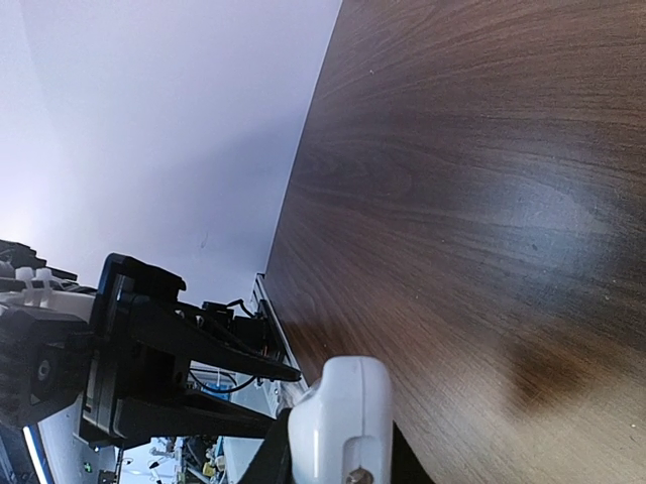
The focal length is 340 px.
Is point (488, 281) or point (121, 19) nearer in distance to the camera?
point (488, 281)

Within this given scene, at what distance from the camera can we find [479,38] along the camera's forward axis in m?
0.225

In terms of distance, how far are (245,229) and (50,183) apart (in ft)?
1.545

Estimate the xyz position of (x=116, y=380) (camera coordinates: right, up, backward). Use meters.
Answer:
(-0.094, -0.063, -0.124)

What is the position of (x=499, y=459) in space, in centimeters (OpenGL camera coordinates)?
(9.6, -12.3, -14.8)

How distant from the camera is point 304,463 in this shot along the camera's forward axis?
5.5cm

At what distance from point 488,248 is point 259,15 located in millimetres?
687

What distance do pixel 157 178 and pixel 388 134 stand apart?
51.9 cm

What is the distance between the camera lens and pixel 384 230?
0.319 m

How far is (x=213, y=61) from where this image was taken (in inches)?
24.31

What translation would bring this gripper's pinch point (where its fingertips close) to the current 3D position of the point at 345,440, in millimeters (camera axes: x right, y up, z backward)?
(2, 19, 38)

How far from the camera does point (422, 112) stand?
29.2 centimetres

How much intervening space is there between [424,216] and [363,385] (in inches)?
8.73

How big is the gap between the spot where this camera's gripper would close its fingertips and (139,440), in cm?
9.6

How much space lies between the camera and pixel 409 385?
0.782 ft

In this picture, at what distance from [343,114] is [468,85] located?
0.265 meters

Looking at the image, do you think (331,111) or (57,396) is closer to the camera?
(57,396)

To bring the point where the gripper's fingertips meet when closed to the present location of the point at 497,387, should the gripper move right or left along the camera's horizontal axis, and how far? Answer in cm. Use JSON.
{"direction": "right", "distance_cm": 9.5}

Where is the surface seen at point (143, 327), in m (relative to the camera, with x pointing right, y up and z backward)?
(-0.081, -0.038, -0.133)

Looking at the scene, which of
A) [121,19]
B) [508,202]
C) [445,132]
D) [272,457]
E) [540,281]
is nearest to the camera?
[272,457]

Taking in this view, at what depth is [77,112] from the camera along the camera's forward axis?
21.93 inches

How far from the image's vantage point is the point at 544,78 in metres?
0.167

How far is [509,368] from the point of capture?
6.40 inches

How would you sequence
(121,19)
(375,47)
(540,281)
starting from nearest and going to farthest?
(540,281) < (375,47) < (121,19)

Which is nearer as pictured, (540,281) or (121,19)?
(540,281)

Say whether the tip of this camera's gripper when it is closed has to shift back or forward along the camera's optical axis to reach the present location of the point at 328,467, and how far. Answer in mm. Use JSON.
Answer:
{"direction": "back", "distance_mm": 39}

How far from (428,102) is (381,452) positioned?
0.293 metres
